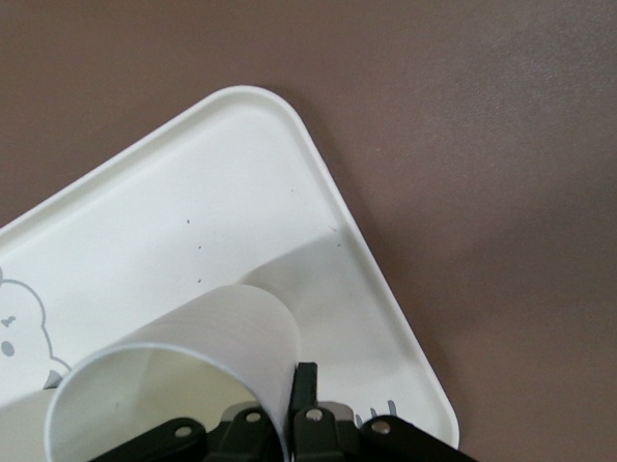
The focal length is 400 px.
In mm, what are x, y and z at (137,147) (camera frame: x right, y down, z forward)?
(-89, -43, 211)

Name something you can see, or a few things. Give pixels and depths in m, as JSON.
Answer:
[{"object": "tray", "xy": [192, 194], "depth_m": 0.213}]

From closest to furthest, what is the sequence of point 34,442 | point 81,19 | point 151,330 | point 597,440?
point 151,330 → point 597,440 → point 81,19 → point 34,442

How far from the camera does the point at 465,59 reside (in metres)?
0.187

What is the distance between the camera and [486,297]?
19.6cm

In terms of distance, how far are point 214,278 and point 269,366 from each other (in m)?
0.100

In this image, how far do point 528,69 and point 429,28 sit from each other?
49 millimetres

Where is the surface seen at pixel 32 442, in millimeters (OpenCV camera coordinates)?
(-170, 131, 248)

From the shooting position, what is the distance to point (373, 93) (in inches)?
7.69

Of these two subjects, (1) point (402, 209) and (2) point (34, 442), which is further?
(2) point (34, 442)

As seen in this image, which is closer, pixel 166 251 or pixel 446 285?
pixel 446 285

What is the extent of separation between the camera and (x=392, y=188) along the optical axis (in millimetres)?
199

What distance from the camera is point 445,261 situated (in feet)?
0.649

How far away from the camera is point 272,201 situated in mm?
206

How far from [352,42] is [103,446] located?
195 millimetres

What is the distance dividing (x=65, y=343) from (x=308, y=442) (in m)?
0.198

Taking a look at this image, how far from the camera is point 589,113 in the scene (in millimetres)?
180

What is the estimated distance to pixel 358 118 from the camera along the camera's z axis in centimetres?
19.8
